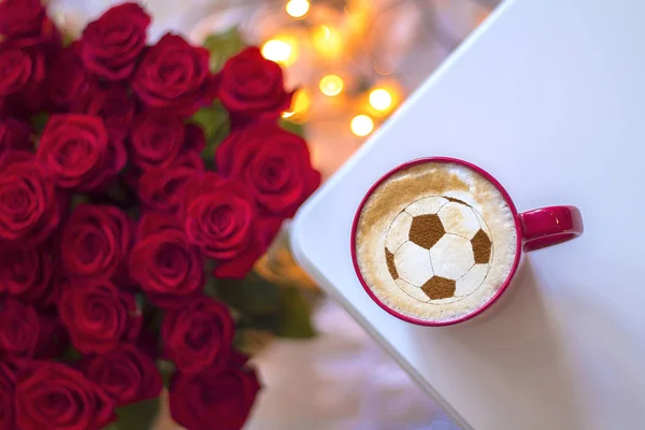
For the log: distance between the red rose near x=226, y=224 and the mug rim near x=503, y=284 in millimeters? 165
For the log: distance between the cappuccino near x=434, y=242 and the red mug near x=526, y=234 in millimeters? 46
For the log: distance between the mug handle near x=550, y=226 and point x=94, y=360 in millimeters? 291
